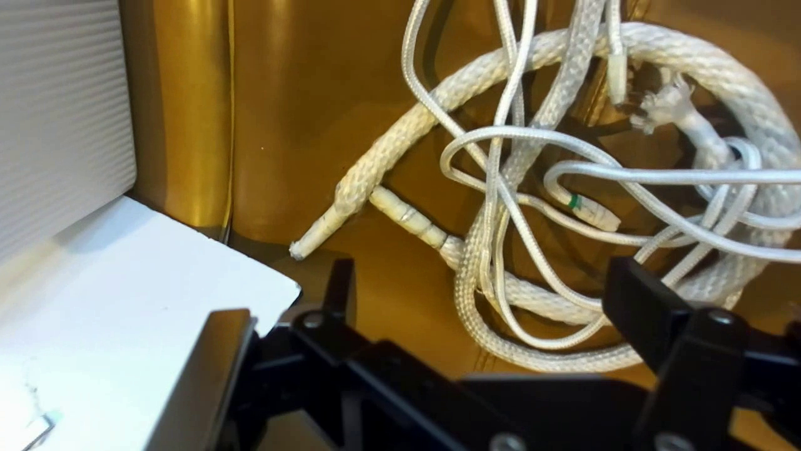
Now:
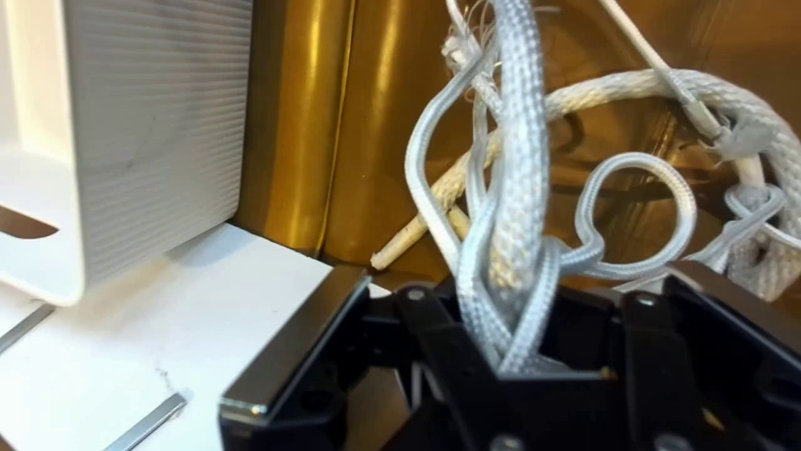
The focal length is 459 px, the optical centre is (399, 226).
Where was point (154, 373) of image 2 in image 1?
[23, 388]
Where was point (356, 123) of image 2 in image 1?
[250, 85]
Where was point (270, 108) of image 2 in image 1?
[149, 66]
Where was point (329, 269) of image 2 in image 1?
[237, 251]
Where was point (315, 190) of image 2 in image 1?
[214, 162]
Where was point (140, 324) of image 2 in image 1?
[12, 328]
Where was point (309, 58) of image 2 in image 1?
[184, 5]
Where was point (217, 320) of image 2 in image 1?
[101, 320]
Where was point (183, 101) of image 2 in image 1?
[19, 69]
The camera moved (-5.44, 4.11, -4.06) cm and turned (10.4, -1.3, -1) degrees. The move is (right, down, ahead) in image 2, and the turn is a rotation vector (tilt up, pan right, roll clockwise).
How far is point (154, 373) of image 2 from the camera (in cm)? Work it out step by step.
In image 1: (23, 388)
Lens distortion: small
Without the rotation = (23, 388) rotated by (-10.4, 1.3, 1) degrees = (6, 478)
Parallax in x = 6 - 154 = -148 px
Pixels from centre = 6 - 399 = -393 px
Depth = (focal length * move right - pixels from centre * move ahead) / parallax = (459 * (-5.44) - (-393) * (-4.06)) / (-148) = (-2496.96 - 1595.58) / (-148) = -4092.54 / (-148) = 27.7 cm
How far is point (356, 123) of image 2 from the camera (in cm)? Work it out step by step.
In image 1: (250, 85)
Lens distortion: small
Without the rotation = (250, 85) rotated by (-10.4, 1.3, 1) degrees = (269, 171)
Parallax in x = 269 - 356 = -87 px
Pixels from centre = 269 - 399 = -130 px
Depth = (focal length * move right - pixels from centre * move ahead) / parallax = (459 * (-5.44) - (-130) * (-4.06)) / (-87) = (-2496.96 - 527.8) / (-87) = -3024.76 / (-87) = 34.8 cm
